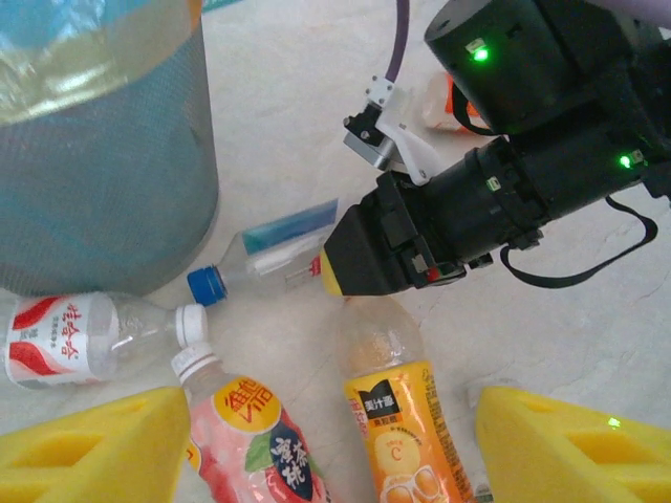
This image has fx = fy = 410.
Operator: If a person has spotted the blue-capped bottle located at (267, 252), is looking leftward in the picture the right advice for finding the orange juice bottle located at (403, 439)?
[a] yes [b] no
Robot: b
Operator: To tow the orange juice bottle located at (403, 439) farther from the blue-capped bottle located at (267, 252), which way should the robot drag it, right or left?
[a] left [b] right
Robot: b
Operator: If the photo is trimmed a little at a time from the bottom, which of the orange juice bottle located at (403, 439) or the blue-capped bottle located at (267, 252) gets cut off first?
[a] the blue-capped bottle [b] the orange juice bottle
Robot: b
